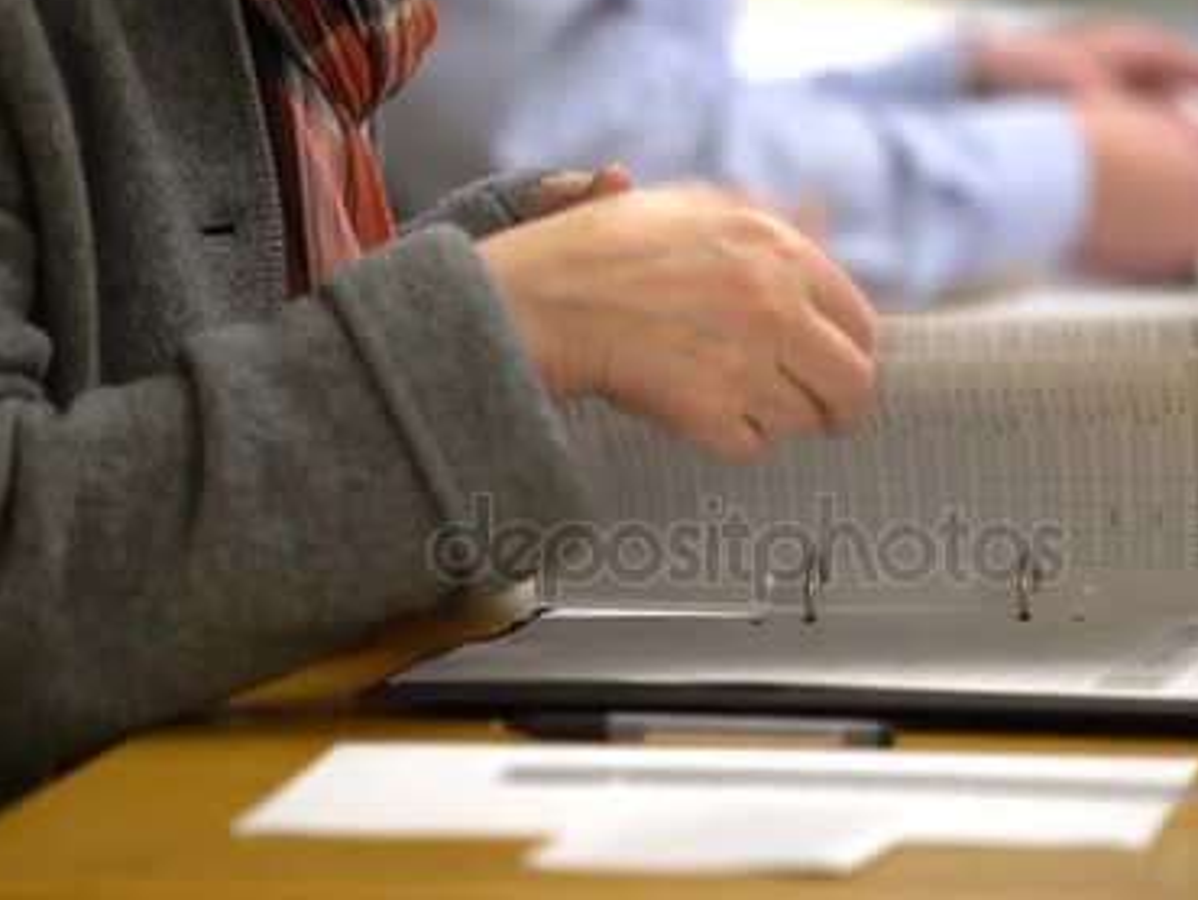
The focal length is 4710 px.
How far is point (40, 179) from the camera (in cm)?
168.3
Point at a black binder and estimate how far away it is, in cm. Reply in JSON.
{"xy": [875, 687], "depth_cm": 164.2}
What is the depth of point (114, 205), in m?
1.74
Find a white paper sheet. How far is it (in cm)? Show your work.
Position in the image: (723, 804)
Endpoints: (250, 810), (1176, 798)
Apparent size = √((1176 − 250)² + (810 − 798)²) = 926 px
Real size ≈ 29.9 cm
Distance from the camera = focal length × real size / apparent size = 4710 × 29.9 / 926 = 152.1 cm
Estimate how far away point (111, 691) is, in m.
1.63
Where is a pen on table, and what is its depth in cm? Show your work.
Position in the image: (704, 730)
Endpoints: (506, 723), (892, 733)
Apparent size = √((892 − 506)² + (733 − 723)²) = 386 px
Real size ≈ 13.2 cm
Distance from the camera = focal length × real size / apparent size = 4710 × 13.2 / 386 = 161.1 cm
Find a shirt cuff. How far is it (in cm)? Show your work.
Position in the image: (1031, 182)
Endpoints: (1028, 98), (1034, 267)
Apparent size = √((1034 − 1028)² + (267 − 98)²) = 169 px
Real size ≈ 10.7 cm
Distance from the camera = focal length × real size / apparent size = 4710 × 10.7 / 169 = 298.2 cm
